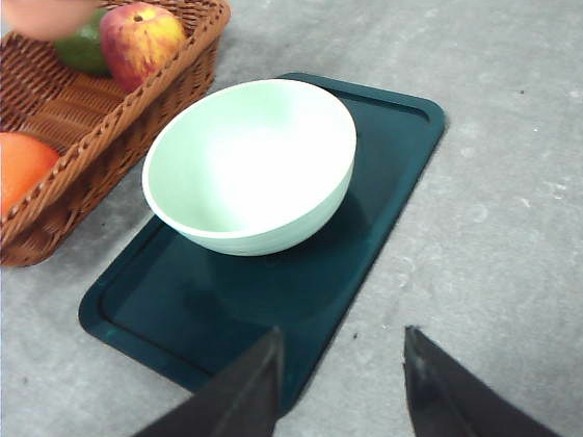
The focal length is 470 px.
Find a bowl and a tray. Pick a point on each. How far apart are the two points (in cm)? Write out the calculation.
Bowl: pixel (247, 170), depth ≈ 34.2 cm
Tray: pixel (179, 305), depth ≈ 30.2 cm
Offset in the image plane ≈ 9.9 cm
Depth offset = 34.2 - 30.2 = 4.0 cm
Total distance = √(offset in the image plane² + depth offset²) = √(9.9² + 4.0²) = 10.7 cm
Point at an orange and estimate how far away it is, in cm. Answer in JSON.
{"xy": [28, 159], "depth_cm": 33.0}
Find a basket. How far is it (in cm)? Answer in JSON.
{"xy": [100, 128], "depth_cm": 32.9}
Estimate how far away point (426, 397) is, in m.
0.099
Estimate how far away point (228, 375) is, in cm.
9.7
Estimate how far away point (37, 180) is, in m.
0.326
